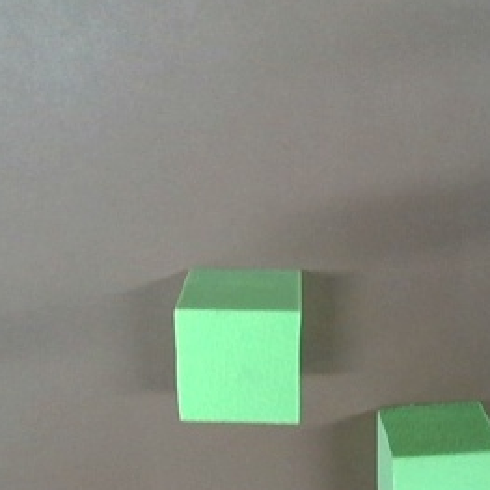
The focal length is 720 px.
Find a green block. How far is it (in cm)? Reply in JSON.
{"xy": [239, 317], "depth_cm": 34.1}
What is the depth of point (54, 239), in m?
0.387
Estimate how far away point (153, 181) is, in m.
0.378
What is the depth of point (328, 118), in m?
0.370
